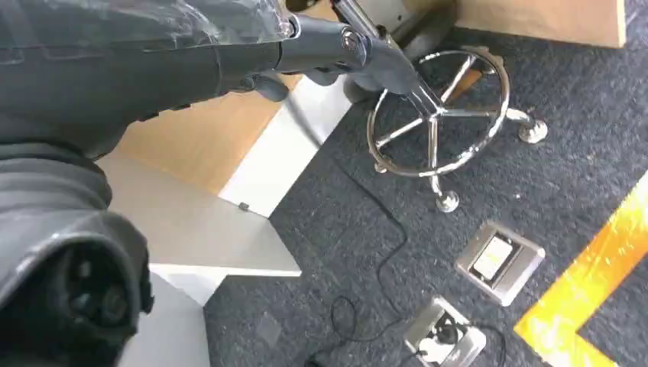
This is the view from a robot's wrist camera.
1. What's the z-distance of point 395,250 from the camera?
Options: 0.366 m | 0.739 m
0.739 m
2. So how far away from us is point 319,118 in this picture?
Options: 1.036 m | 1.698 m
1.036 m
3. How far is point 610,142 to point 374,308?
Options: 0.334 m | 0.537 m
0.537 m
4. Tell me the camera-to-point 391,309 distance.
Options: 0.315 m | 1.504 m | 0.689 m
0.689 m
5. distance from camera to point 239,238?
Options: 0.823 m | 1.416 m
0.823 m
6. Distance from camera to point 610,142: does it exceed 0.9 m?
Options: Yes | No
No
